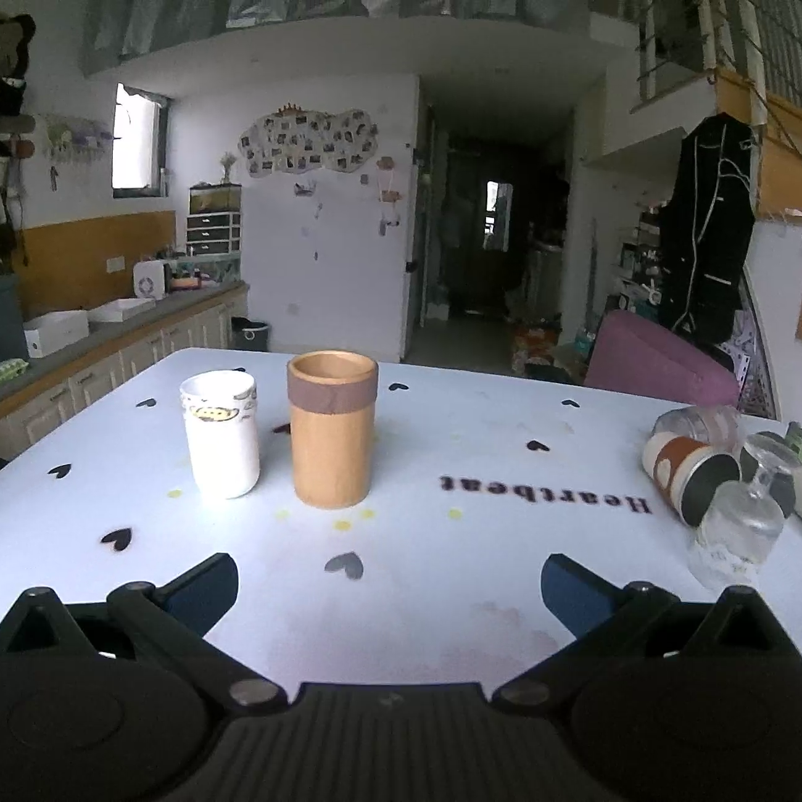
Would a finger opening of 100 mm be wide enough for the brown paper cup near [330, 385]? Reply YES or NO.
YES
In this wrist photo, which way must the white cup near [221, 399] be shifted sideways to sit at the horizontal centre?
right
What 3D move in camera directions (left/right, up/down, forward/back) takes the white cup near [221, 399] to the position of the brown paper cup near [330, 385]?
87 mm to the right, 8 mm up, 6 mm back
